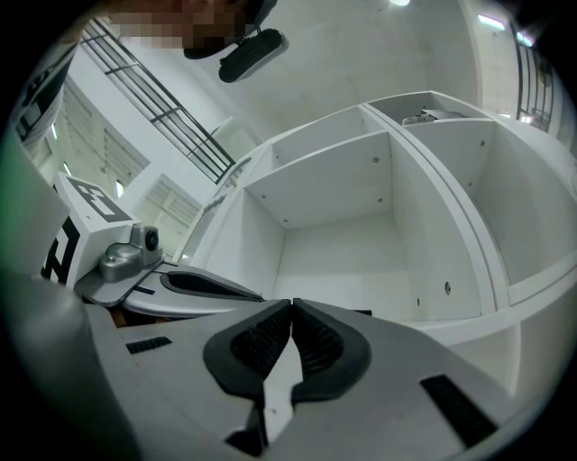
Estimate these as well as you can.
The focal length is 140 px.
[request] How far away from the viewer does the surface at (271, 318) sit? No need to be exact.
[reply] 80 mm or so.
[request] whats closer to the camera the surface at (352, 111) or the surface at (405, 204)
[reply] The surface at (405, 204) is nearer.
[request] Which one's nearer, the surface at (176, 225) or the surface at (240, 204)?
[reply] the surface at (240, 204)
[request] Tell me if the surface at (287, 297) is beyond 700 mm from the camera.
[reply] no
